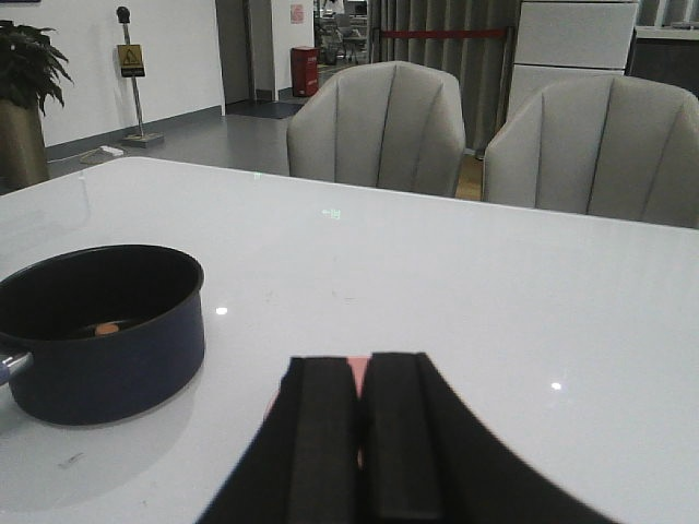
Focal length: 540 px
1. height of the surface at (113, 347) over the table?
~75 mm
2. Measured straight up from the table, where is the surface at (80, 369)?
~60 mm
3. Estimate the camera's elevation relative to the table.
~308 mm
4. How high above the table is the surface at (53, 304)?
~48 mm
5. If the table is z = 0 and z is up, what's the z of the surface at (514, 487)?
~253 mm
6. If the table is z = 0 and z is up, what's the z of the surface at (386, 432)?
~246 mm
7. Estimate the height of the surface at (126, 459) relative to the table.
~0 mm
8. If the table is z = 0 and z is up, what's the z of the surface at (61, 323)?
~26 mm
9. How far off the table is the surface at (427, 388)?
~246 mm
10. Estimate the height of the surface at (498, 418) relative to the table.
~0 mm
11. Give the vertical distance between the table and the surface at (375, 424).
~245 mm
